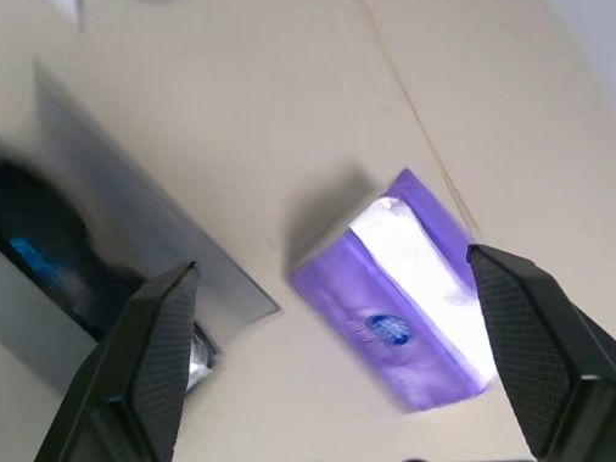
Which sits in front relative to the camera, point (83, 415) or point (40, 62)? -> point (83, 415)
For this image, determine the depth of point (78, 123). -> 28.0 centimeters
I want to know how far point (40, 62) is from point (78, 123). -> 4.6 centimeters
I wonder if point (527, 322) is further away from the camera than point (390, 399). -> no
